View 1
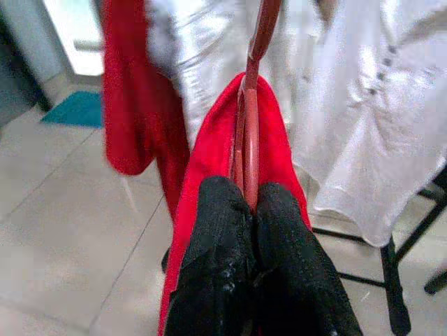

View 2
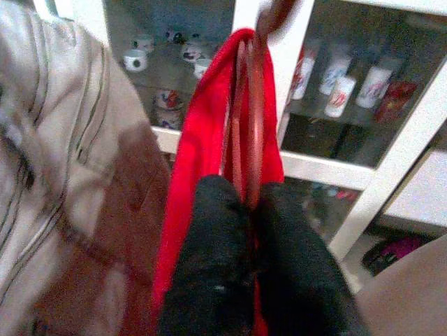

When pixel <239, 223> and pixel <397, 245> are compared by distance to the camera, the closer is pixel <239, 223>.
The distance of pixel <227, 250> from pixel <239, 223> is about 0.4 in.
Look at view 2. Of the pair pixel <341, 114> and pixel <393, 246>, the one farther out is pixel <393, 246>.
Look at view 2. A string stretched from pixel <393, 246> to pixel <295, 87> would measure 27.2 in.
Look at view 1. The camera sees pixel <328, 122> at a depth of 23.7 in.
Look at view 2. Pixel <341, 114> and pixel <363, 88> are 3.1 in apart.
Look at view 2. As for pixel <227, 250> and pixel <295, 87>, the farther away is pixel <295, 87>.
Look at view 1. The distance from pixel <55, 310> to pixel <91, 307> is 4.2 in.
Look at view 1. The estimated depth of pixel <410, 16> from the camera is 15.8 in.
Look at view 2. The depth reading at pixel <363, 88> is 27.4 in.
